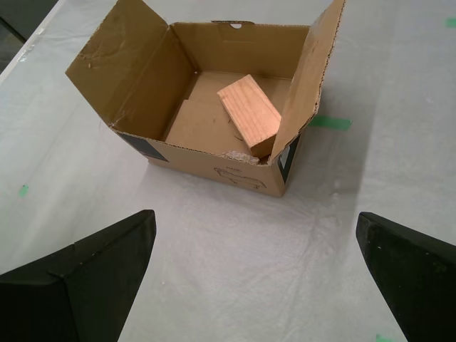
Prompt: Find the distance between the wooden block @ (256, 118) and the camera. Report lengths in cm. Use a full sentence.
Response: From the lens, the wooden block @ (256, 118) is about 38.9 centimeters away.

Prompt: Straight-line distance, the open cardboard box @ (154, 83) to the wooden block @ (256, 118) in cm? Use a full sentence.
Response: The distance of the open cardboard box @ (154, 83) from the wooden block @ (256, 118) is about 17.2 centimeters.

